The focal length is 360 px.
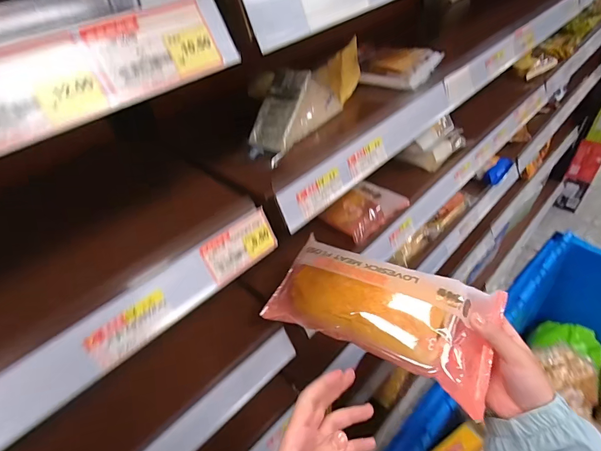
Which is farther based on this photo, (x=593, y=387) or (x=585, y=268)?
(x=585, y=268)

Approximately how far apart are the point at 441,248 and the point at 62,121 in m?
0.846

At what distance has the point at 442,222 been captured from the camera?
2.913 ft

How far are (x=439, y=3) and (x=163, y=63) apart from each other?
0.880 m

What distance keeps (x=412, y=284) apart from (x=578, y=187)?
6.867 ft

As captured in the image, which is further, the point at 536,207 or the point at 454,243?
the point at 536,207

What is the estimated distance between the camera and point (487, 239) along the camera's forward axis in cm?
129.8

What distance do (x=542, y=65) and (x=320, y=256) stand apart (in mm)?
943

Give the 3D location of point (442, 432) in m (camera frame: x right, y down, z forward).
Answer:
(0.187, 0.273, 0.479)

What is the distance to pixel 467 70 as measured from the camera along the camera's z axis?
53.8 centimetres

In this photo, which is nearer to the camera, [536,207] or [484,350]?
[484,350]

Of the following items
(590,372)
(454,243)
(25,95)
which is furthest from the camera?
(454,243)

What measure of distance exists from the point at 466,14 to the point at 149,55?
3.178 ft

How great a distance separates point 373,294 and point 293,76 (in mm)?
254

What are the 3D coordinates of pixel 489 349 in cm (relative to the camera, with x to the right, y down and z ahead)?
(17.6, 11.5, 33.8)

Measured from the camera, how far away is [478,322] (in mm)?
339

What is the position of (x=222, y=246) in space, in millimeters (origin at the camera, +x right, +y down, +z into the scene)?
(-69, 19, 315)

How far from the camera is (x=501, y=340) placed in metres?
0.331

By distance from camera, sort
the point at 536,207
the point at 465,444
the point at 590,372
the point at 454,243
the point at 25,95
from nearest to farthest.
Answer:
the point at 25,95
the point at 465,444
the point at 590,372
the point at 454,243
the point at 536,207

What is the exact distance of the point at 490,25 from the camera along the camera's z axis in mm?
900

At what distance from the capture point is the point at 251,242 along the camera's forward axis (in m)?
0.332

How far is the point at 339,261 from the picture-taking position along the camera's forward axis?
1.308ft

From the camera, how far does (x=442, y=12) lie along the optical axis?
874mm
